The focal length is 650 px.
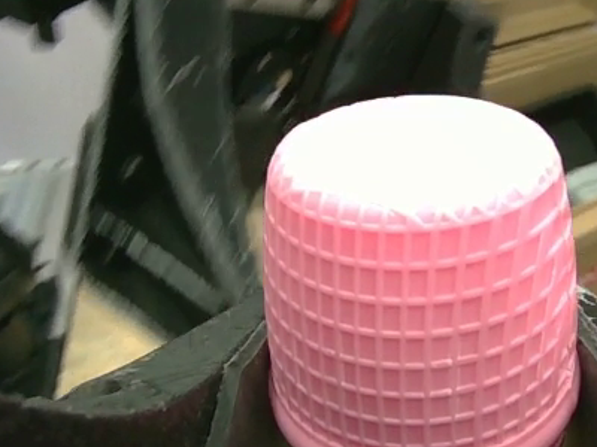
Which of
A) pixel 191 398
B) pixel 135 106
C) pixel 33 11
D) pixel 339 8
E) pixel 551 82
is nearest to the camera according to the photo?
pixel 191 398

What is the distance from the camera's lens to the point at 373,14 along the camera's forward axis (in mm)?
206

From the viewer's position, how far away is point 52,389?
593mm

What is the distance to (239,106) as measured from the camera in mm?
212

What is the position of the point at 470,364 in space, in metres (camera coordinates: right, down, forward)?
(0.021, 0.017, 0.078)

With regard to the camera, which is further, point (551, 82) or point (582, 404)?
point (551, 82)

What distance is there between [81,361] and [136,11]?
509 mm

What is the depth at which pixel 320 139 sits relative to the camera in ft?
0.300

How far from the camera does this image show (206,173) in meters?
0.167

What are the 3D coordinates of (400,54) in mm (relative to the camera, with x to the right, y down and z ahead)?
(36, -60, 225)

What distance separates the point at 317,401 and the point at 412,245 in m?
0.027

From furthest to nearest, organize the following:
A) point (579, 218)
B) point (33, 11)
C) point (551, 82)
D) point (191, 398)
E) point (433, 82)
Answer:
point (551, 82)
point (579, 218)
point (33, 11)
point (433, 82)
point (191, 398)

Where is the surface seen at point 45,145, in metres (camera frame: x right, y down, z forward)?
(-0.289, -0.093, 0.825)

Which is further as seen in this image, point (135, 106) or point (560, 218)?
point (135, 106)

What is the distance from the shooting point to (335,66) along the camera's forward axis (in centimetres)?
21.1

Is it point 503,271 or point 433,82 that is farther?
point 433,82

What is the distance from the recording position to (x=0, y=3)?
0.271m

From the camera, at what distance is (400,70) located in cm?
23.0

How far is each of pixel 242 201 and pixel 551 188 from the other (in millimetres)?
104

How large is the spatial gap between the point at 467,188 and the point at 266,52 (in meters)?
0.150

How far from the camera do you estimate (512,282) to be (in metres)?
0.076

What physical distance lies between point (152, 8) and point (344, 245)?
99 mm
